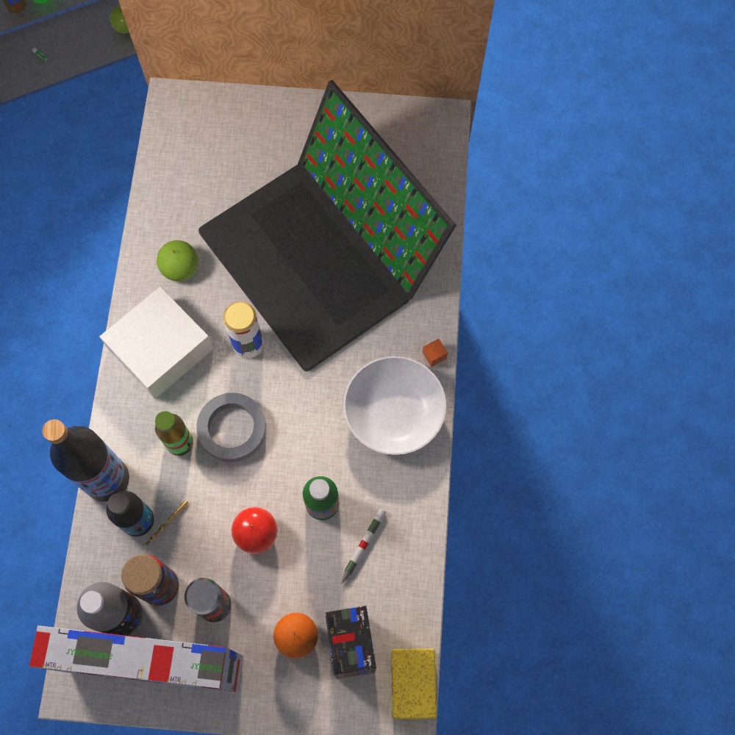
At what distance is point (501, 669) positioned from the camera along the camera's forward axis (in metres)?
2.400

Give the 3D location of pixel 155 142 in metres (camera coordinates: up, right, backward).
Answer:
(0.415, -0.391, -1.881)

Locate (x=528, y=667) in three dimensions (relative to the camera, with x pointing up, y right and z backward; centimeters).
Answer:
(-70.5, 37.8, -240.3)

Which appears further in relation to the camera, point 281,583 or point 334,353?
point 334,353

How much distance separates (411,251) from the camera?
170.7cm

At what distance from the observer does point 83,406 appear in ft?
8.550

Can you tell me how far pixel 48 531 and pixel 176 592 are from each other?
101.9 centimetres

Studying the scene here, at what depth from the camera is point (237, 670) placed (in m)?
1.530

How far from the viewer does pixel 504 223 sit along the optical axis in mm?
2778

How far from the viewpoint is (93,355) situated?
8.698 ft

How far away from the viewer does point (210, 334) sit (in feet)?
5.772

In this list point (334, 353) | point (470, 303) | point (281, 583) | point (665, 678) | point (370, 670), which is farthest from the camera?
point (470, 303)

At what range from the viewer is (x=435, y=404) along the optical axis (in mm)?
1698

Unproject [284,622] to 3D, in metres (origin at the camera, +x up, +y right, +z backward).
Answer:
(-0.387, -0.125, -1.548)

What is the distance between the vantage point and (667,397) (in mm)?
2619

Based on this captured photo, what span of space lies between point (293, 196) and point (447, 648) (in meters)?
1.179

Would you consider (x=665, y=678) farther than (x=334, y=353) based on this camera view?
Yes

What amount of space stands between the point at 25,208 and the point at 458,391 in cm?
127.9

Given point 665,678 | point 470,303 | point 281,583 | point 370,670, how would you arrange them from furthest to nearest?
point 470,303 → point 665,678 → point 281,583 → point 370,670

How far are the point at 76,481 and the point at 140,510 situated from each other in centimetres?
10.6

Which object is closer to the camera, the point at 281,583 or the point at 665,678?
the point at 281,583

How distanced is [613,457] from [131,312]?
1366 mm

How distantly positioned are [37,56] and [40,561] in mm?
1446
